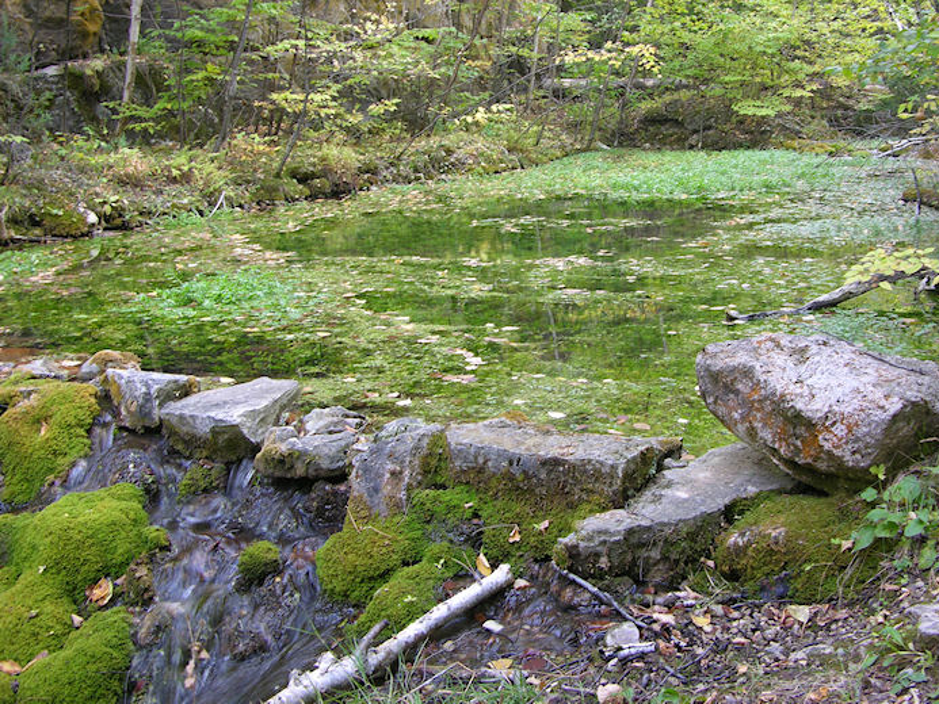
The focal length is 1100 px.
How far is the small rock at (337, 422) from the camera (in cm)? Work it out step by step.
Edge pixels: (300, 423), (365, 418)
Physical size ≈ 24.5 cm
Size in the image = √((365 - 300)² + (423 - 418)²) = 65 px
Distance from the camera = focal length · physical size / size in the image = 1100 · 24.5 / 65 = 414.6 cm
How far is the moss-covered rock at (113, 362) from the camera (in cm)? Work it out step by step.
Edge pixels: (76, 375), (140, 359)
Physical size ≈ 29.9 cm
Size in the image = √((140 - 76)² + (375 - 359)²) = 66 px
Distance from the camera = focal length · physical size / size in the image = 1100 · 29.9 / 66 = 498.3 cm
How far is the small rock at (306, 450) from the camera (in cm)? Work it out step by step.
Edge pixels: (259, 451), (351, 458)
Physical size ≈ 29.8 cm
Size in the image = √((351 - 259)² + (458 - 451)²) = 92 px
Distance from the camera = focal length · physical size / size in the image = 1100 · 29.8 / 92 = 356.3 cm
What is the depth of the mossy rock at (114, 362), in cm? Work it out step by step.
Edge pixels: (76, 375), (140, 359)
Physical size ≈ 29.9 cm
Size in the image = √((140 - 76)² + (375 - 359)²) = 66 px
Distance from the camera = focal length · physical size / size in the image = 1100 · 29.9 / 66 = 498.3 cm
